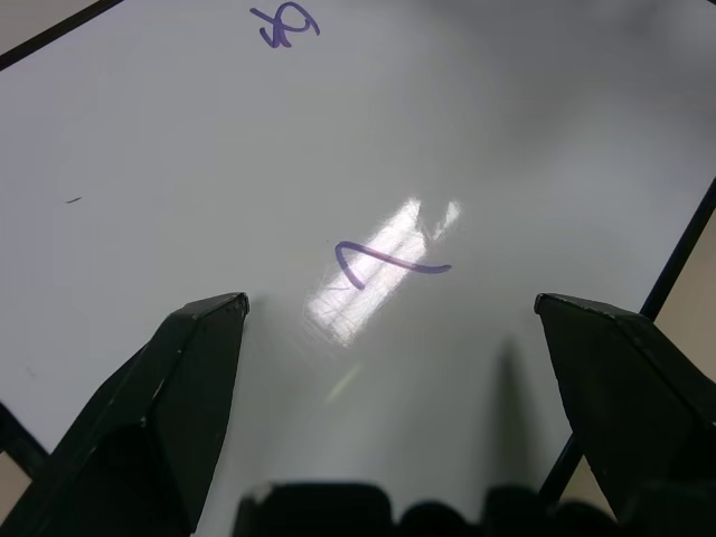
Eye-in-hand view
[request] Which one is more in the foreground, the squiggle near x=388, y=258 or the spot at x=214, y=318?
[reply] spot at x=214, y=318
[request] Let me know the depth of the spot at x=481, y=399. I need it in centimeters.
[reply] 10.6
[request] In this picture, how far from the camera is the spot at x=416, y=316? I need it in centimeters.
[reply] 11.5
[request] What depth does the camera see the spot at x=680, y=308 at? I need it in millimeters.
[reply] 123
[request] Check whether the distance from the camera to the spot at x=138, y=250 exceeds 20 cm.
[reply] No.
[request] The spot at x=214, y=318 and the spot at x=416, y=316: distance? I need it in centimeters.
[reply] 5.3
